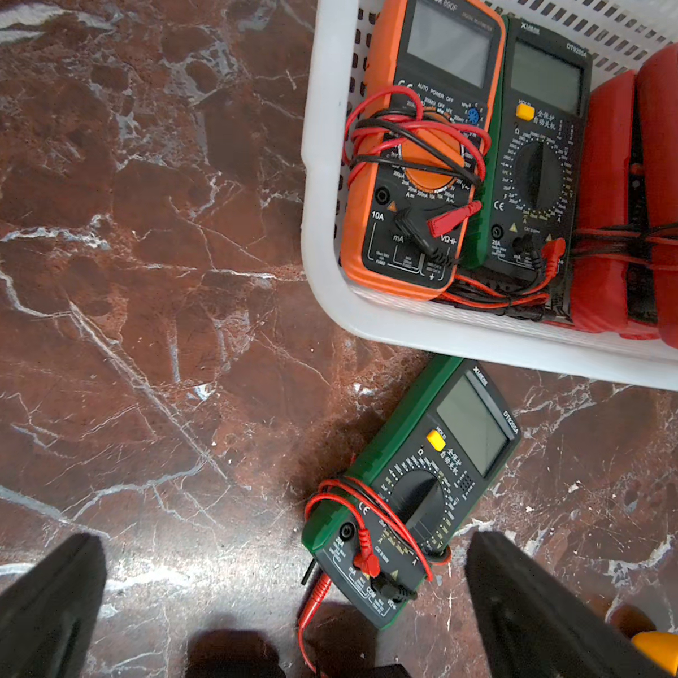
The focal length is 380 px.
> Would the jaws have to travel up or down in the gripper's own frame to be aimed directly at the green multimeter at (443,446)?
down
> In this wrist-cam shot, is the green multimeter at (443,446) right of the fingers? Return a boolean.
True
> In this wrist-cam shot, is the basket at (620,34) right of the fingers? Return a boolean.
True
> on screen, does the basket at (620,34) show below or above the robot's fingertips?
Above
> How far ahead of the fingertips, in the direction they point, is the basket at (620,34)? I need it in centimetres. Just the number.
28
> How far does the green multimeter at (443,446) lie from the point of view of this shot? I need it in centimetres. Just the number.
25
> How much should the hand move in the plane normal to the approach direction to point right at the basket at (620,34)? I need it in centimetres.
right: 25, up: 15
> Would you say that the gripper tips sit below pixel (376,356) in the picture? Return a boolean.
True
